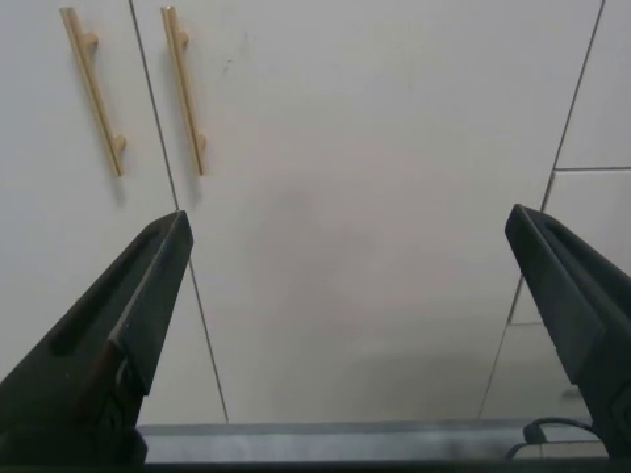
**Question:** Tell me how far it is between the white cabinet doors at (334, 237) and the spot at (500, 356). No need to be exact. Reply in plain English.
**Answer:** It's about 311 mm.

**Question:** Farther one, the spot at (521, 129) or the white cabinet doors at (334, 237)? Reply in plain English.
**Answer:** The white cabinet doors at (334, 237), I'd say.

**Question:** Measure the spot at (510, 343) to the spot at (355, 112), straight line. No need to be exact. Reply in plain English.
**Answer:** Looks like 386 mm.

**Question:** Report the depth difference of the spot at (510, 343) with respect to the spot at (207, 270). No need to be exact. Reply in plain English.
**Answer:** Something like 86 mm.

**Question:** Estimate how far from the lens the spot at (584, 187) is. No need to be exact. Reply in plain English.
**Answer:** That's 425 mm.

**Question:** Depth reading at the spot at (500, 356)? No need to be exact. Reply in plain English.
**Answer:** It's 580 mm away.

**Question:** How far off is the spot at (402, 231) from whoever took this picture? No need to be exact. Reply in plain English.
**Answer:** I'd estimate 453 mm.

